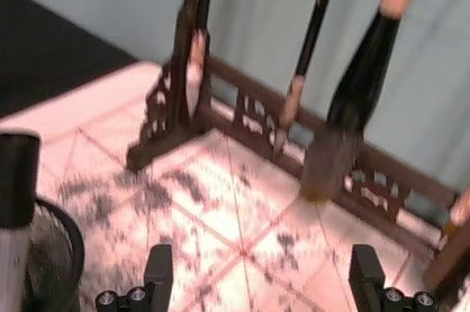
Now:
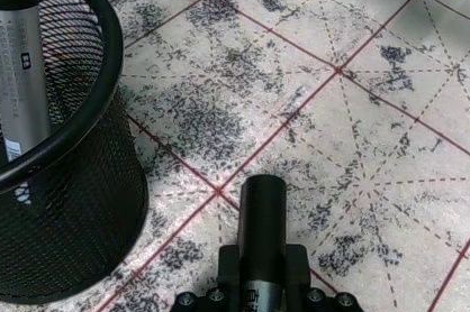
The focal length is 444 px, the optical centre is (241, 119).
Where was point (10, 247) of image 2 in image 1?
out of view
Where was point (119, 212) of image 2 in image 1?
out of view
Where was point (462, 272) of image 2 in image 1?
out of view
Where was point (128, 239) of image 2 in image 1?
out of view
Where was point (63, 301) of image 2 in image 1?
out of view
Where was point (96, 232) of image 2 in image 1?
out of view
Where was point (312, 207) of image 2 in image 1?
out of view
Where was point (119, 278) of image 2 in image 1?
out of view
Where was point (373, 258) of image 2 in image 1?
out of view
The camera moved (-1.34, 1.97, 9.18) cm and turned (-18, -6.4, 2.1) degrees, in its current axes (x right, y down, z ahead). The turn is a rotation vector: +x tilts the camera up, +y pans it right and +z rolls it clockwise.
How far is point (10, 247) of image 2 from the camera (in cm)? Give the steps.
Same point in image 1: out of view, so can't triangulate
Estimated depth: about 12.7 cm
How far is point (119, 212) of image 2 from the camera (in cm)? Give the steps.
Same point in image 1: out of view, so can't triangulate
Estimated depth: about 15.9 cm
